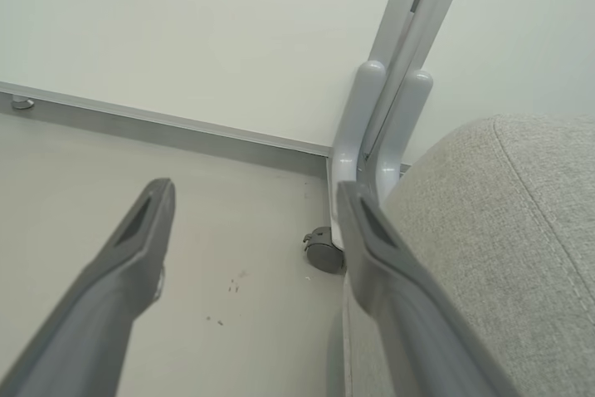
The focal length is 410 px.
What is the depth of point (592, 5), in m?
0.481
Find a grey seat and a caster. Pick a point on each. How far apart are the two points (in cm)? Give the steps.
Grey seat: at (580, 259), depth ≈ 18.1 cm
Caster: at (323, 252), depth ≈ 54.0 cm
Offset across the image ≈ 8.9 cm
Depth offset = 54.0 - 18.1 = 35.9 cm
Total distance = √(offset across the image² + depth offset²) = √(8.9² + 35.9²) = 37.0 cm
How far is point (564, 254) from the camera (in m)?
0.187
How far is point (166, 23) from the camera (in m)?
0.578
